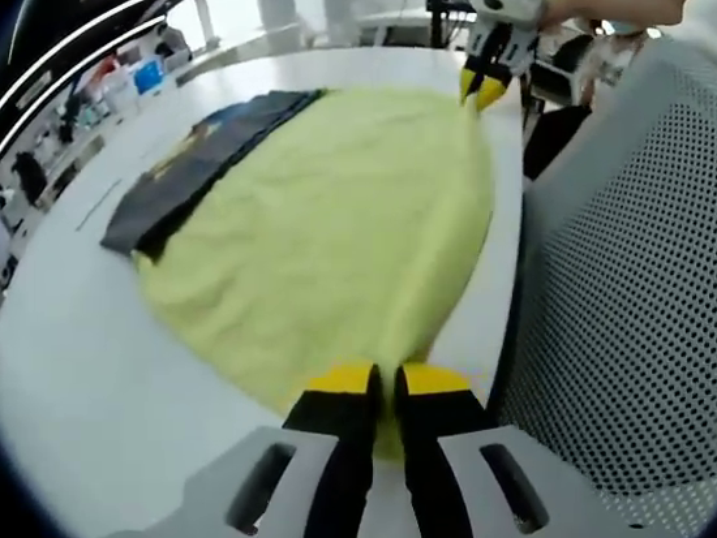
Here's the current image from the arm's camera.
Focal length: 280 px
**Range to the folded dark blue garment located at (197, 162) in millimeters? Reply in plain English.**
Looks like 269 millimetres.

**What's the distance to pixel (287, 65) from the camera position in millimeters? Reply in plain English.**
Somewhere near 523 millimetres.

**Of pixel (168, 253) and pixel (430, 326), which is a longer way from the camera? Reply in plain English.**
Pixel (168, 253) is the more distant one.

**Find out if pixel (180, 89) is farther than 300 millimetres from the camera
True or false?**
True

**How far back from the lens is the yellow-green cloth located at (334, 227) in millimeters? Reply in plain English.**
Depth: 180 millimetres.

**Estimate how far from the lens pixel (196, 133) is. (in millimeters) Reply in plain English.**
About 338 millimetres.

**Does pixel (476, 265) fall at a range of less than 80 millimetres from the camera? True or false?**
False

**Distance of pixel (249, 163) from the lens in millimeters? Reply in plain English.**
Looks like 246 millimetres.

